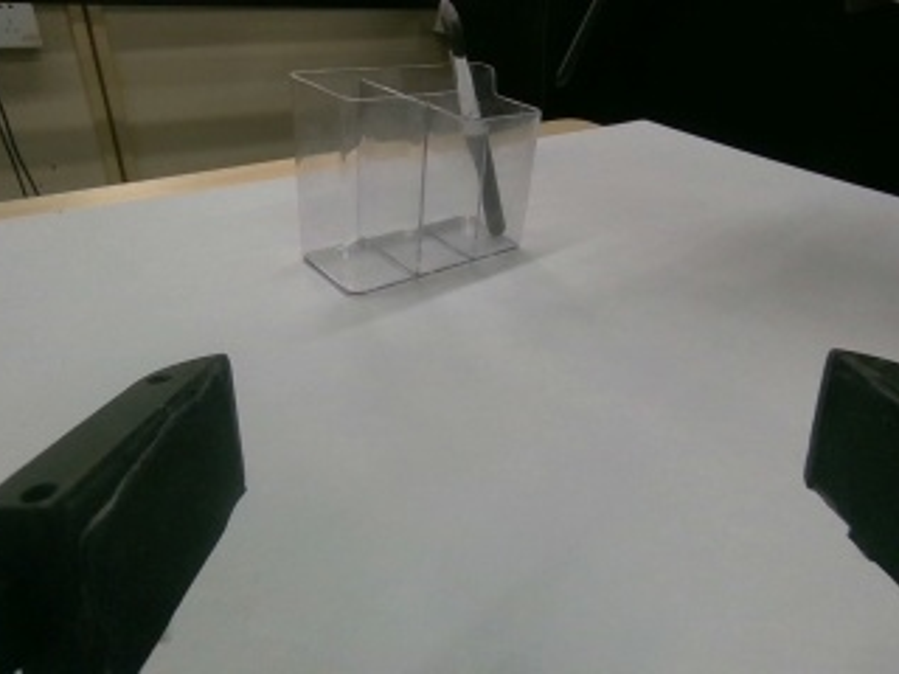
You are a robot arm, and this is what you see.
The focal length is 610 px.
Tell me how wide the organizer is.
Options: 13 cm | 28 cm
13 cm
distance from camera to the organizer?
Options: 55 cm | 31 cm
31 cm
